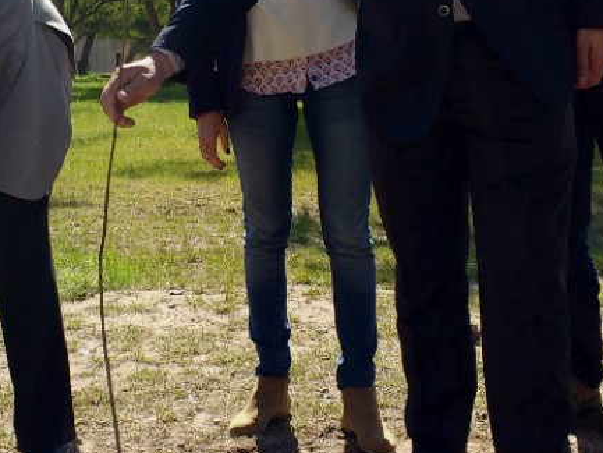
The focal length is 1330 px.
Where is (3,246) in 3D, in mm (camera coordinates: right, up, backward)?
(-862, -58, -3807)

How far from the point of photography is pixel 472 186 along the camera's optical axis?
334 centimetres

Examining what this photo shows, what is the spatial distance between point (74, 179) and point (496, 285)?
34.8ft

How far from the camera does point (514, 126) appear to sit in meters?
3.19

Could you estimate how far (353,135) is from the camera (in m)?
3.99

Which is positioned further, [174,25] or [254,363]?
[254,363]

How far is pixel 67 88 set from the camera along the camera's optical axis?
3907mm

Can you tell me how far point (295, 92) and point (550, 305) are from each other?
1142 mm

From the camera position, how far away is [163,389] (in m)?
4.81

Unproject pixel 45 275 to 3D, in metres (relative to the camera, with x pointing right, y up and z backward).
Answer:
(-0.75, -0.14, -3.88)

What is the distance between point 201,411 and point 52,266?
0.91 meters

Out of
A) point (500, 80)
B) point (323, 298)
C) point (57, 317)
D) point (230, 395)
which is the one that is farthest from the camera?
point (323, 298)

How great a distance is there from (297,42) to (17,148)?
89 centimetres

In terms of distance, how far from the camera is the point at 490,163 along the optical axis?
127 inches

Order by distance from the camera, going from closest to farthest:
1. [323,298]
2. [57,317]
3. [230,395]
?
[57,317] → [230,395] → [323,298]

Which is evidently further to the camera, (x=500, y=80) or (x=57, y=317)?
(x=57, y=317)

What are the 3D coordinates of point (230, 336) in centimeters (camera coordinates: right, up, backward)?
(-30, -47, -567)

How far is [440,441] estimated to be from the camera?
3.60m

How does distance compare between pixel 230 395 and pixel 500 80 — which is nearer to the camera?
pixel 500 80

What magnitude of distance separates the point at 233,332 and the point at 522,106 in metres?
2.81

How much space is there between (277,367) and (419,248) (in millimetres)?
985

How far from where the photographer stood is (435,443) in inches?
142

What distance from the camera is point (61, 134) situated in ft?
12.4
